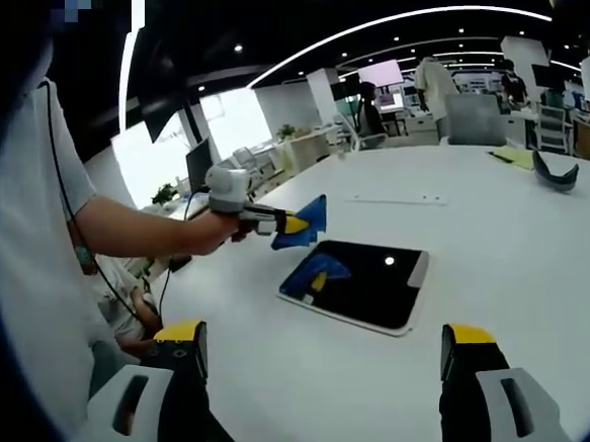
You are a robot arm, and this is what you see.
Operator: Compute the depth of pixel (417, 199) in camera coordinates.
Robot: 45.8 cm
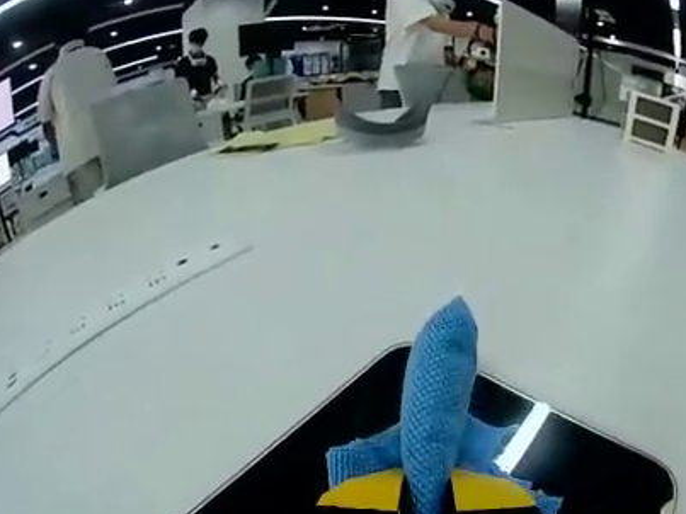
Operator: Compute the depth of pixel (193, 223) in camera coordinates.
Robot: 38.6 cm
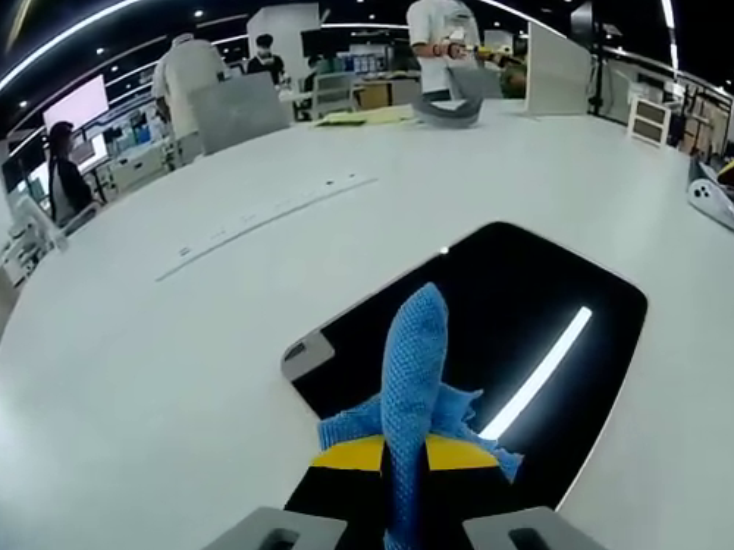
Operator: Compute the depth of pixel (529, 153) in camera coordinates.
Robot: 46.6 cm
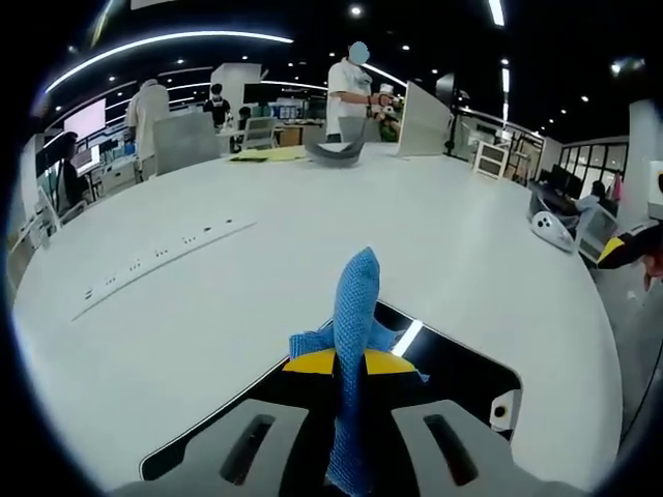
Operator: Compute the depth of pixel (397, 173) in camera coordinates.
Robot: 58.6 cm
